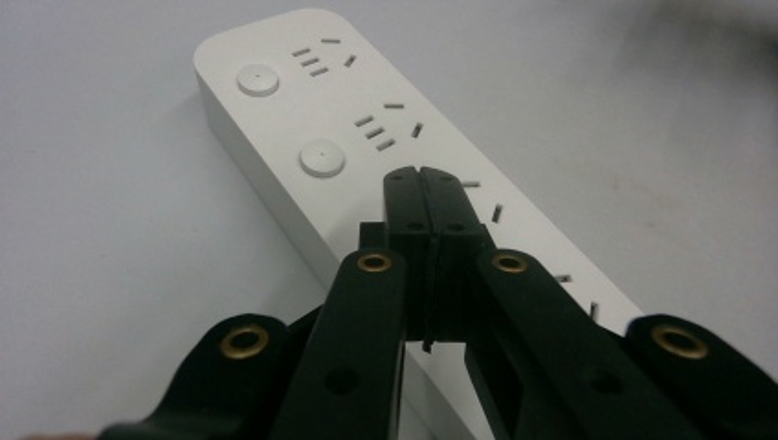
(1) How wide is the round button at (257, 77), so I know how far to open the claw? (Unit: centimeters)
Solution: It's about 1.4 centimeters across.
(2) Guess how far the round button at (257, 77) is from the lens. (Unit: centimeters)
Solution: 14.4 centimeters, roughly.
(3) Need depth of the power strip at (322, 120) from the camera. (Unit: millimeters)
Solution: Estimated at 141 millimeters.
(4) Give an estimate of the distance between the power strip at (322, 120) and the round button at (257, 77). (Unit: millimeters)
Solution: 29 millimeters
